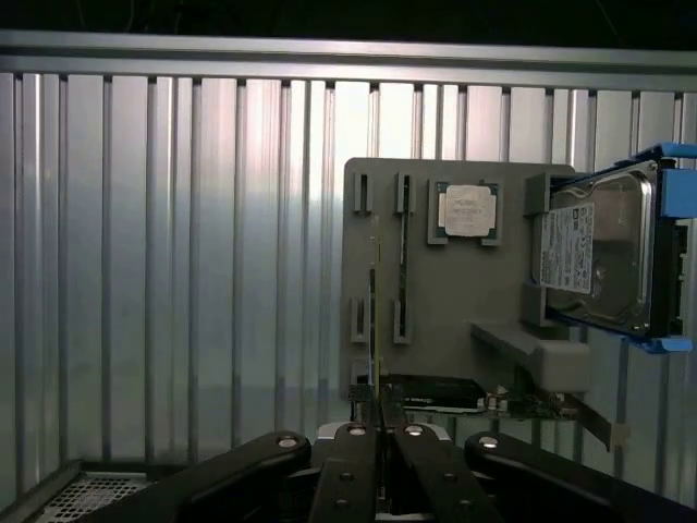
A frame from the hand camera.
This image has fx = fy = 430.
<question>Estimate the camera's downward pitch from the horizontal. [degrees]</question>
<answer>89 deg</answer>
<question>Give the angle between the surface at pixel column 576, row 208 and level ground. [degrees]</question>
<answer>89 deg</answer>
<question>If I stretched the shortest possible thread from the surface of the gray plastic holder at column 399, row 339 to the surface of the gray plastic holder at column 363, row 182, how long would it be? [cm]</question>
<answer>7.6 cm</answer>
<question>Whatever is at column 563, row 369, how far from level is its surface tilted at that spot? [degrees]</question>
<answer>2 deg</answer>
